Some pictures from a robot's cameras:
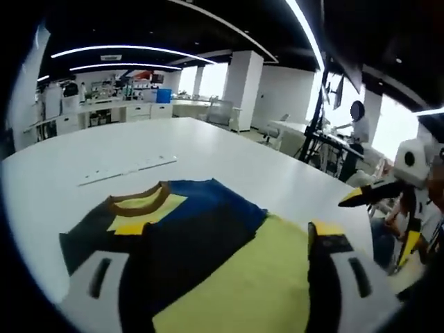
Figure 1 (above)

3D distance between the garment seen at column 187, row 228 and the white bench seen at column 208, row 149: 0.360 meters.
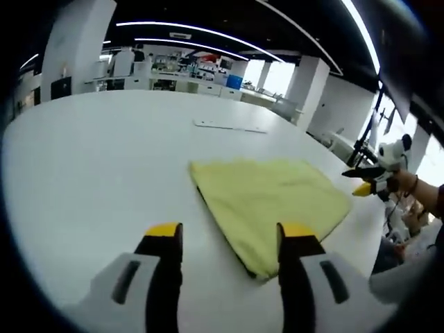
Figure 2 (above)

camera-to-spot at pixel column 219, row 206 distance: 0.197 meters.
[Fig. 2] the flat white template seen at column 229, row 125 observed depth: 0.502 meters.
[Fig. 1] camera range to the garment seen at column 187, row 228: 0.201 meters.
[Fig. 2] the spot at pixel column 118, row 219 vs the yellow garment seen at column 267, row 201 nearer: The spot at pixel column 118, row 219.
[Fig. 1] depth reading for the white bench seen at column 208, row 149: 0.528 meters.
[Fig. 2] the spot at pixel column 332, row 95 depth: 3.761 meters.
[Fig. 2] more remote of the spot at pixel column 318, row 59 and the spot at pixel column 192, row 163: The spot at pixel column 318, row 59.
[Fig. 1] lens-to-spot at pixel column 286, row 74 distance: 4.070 meters.
